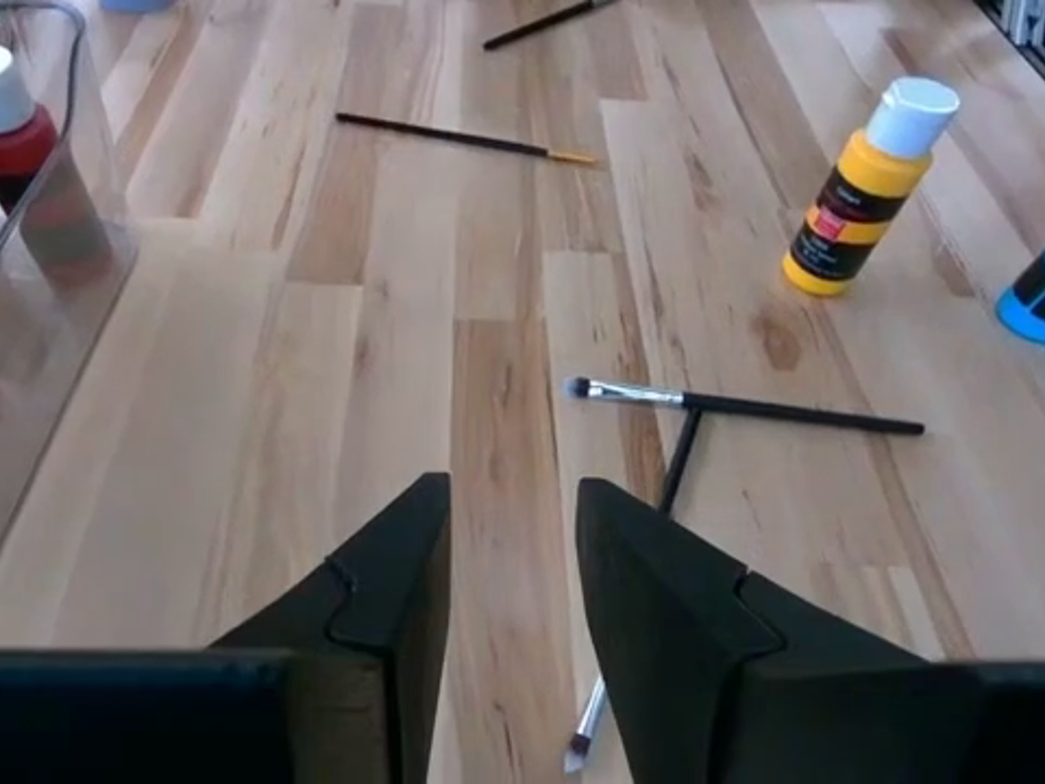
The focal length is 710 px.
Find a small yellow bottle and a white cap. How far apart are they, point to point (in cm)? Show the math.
Small yellow bottle: pixel (884, 160), depth ≈ 29.2 cm
White cap: pixel (919, 105), depth ≈ 27.4 cm
Difference in the image plane ≈ 1.6 cm
Depth difference = 29.2 - 27.4 = 1.8 cm
Total distance = √(difference in the image plane² + depth difference²) = √(1.6² + 1.8²) = 2.4 cm
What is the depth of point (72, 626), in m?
0.240
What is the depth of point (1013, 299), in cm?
33.6
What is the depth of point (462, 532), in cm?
26.6
